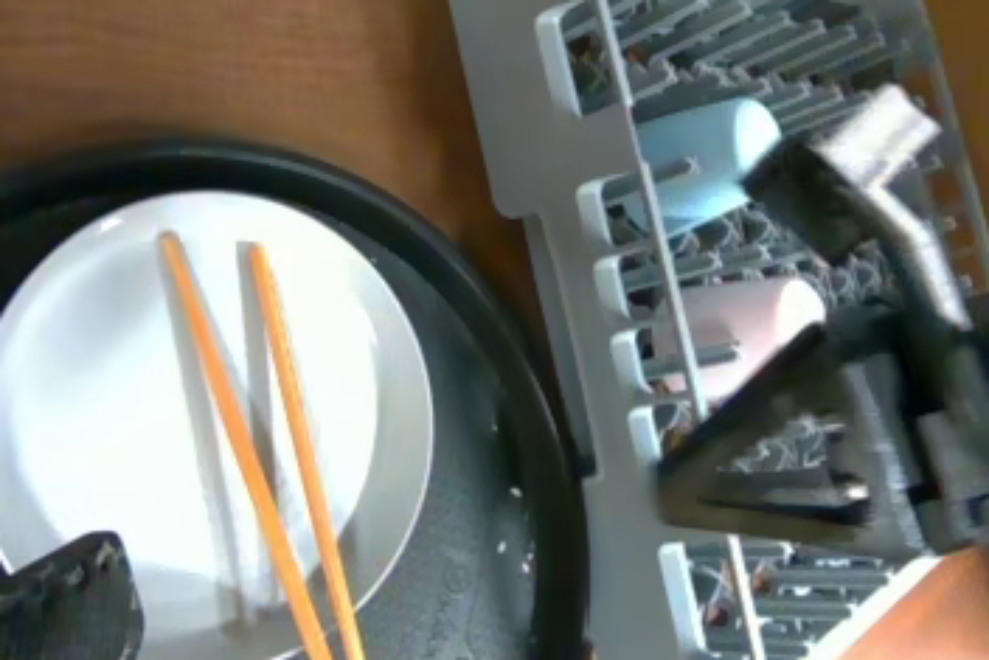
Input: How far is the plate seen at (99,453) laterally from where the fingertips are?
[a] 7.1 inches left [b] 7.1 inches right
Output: a
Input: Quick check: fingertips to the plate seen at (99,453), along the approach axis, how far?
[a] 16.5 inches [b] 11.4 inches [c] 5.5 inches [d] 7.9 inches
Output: d
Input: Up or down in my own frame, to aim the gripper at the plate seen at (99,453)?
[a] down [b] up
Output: a
